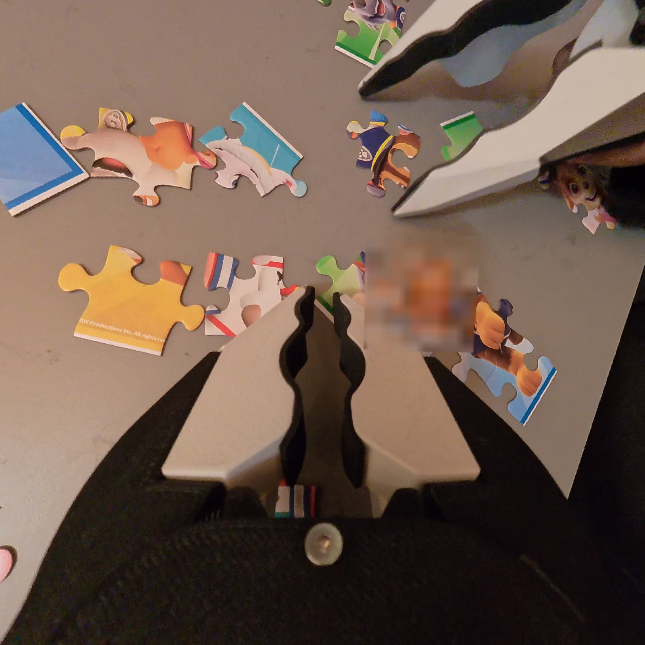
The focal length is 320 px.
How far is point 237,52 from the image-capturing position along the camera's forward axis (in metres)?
0.166

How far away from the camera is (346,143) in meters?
0.175

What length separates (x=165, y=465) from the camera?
66 millimetres

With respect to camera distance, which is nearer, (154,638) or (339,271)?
(154,638)

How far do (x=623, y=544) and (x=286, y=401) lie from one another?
0.247 m

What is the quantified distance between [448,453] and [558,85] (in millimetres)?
147

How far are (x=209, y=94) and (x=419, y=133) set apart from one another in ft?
0.385

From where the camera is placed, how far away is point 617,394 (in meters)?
0.227

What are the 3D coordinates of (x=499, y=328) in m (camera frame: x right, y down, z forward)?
(0.102, 0.004, 0.182)

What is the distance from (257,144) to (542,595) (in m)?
0.183

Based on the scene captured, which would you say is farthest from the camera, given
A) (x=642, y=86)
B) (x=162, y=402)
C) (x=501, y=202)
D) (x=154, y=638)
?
(x=501, y=202)

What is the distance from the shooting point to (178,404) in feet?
0.260

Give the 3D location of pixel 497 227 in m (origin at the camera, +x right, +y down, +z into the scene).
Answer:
(0.110, -0.059, 0.198)

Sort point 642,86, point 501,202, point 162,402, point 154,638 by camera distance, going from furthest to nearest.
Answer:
point 501,202, point 642,86, point 162,402, point 154,638

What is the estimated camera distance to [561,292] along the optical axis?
0.686ft

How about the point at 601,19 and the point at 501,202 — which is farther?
the point at 501,202

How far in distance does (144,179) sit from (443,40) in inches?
5.88

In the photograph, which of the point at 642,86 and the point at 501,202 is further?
the point at 501,202

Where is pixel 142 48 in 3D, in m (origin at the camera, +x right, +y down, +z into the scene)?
(-0.083, -0.127, 0.152)

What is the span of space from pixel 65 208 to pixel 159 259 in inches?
1.55

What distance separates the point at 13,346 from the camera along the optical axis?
4.69 inches

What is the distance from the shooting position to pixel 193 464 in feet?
0.216

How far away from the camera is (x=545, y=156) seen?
126 millimetres
